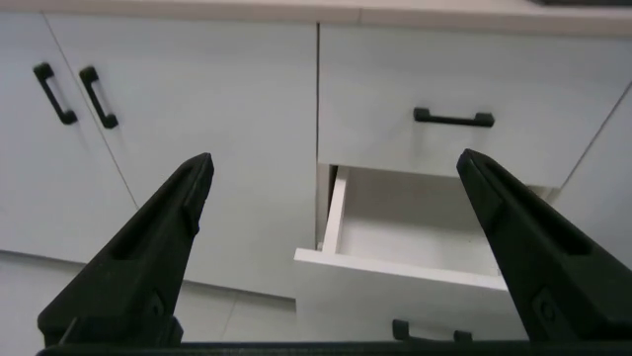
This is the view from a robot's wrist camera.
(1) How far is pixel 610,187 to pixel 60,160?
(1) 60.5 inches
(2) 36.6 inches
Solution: 2
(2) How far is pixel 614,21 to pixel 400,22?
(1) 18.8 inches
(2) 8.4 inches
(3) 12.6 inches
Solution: 2
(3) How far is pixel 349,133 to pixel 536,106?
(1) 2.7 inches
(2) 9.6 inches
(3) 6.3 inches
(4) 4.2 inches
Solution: 2
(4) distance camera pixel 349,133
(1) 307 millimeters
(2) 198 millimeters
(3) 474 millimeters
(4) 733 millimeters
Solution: 3
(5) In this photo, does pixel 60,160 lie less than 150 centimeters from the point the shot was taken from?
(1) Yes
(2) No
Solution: 1
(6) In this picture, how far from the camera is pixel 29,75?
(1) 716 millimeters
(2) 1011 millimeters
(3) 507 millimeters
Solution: 3
